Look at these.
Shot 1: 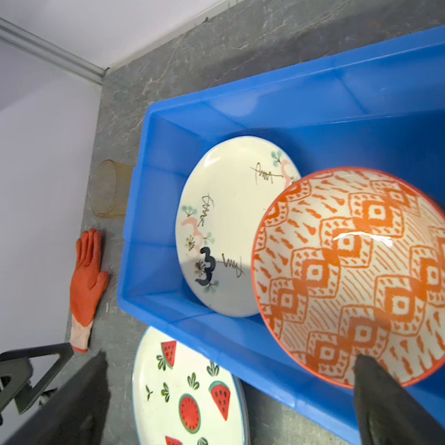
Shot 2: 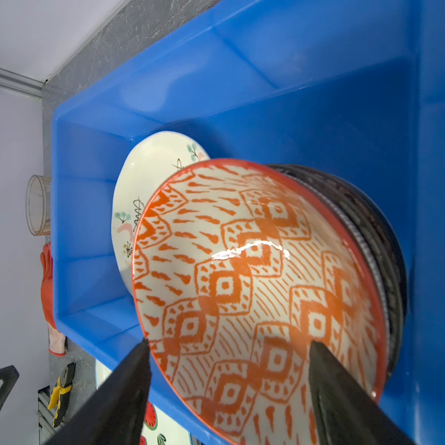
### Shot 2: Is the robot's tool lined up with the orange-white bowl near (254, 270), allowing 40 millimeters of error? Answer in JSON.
{"result": true}

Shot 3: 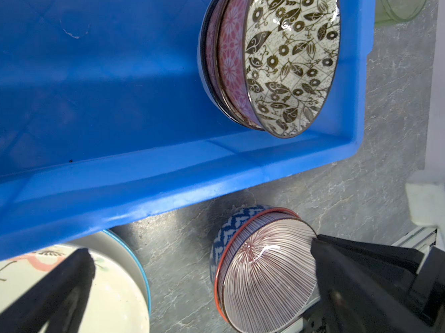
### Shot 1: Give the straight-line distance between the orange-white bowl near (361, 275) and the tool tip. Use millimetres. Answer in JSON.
{"result_mm": 152}

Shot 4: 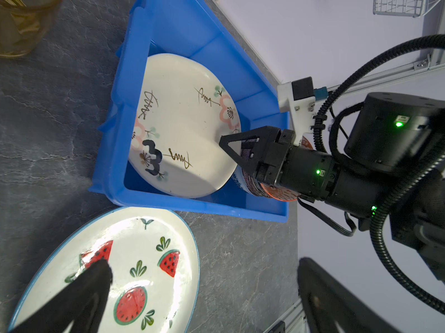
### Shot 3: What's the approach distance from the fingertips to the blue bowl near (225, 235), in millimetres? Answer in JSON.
{"result_mm": 99}

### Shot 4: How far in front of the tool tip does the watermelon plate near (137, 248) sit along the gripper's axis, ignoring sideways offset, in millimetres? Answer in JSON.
{"result_mm": 100}

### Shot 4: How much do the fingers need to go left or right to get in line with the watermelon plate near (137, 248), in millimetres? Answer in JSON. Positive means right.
{"right_mm": -74}

